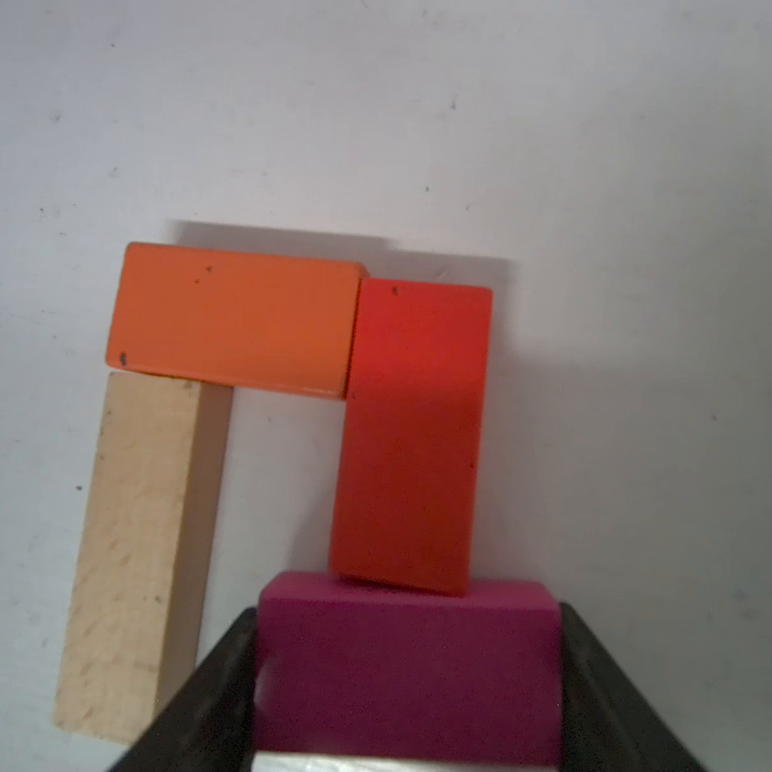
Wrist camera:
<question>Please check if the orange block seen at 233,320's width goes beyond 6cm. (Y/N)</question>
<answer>N</answer>
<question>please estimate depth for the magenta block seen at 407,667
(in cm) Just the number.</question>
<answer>8.1</answer>
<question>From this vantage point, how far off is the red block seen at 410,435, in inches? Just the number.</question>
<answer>3.6</answer>
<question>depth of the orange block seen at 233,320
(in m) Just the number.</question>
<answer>0.100</answer>
